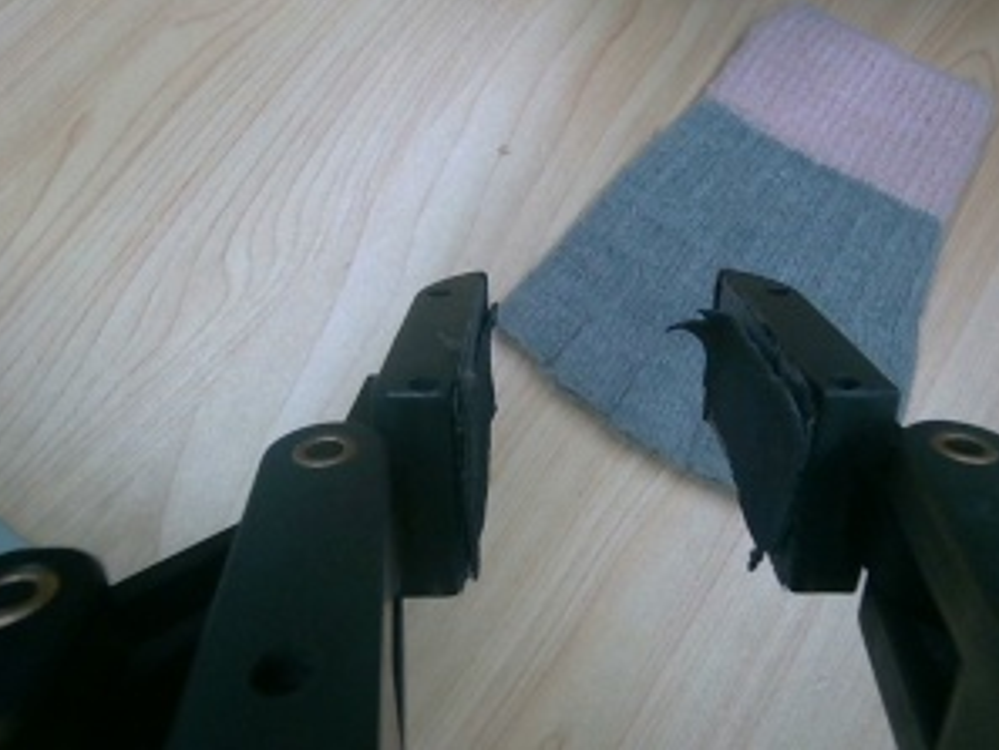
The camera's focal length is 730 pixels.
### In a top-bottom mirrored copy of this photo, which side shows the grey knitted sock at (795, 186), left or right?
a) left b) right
b)

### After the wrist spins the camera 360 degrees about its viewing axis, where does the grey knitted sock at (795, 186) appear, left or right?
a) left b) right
b)

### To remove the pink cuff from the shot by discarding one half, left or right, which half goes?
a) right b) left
a)

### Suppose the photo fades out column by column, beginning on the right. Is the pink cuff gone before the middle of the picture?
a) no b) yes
b)

